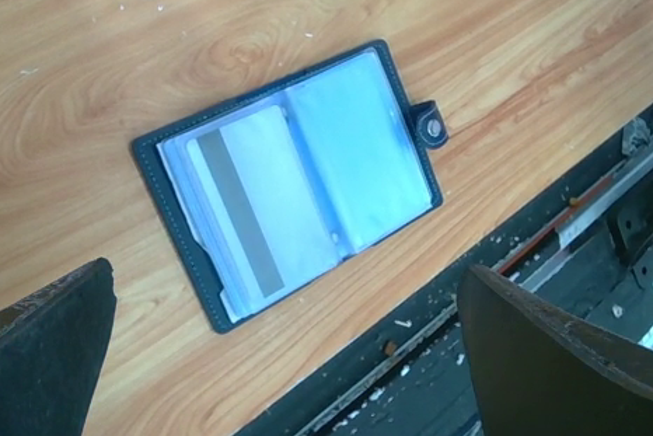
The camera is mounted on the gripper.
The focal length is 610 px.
In gripper-forward terms, how far away is the card holder located at (290, 178) from the tips? Spell it out. Twelve centimetres.
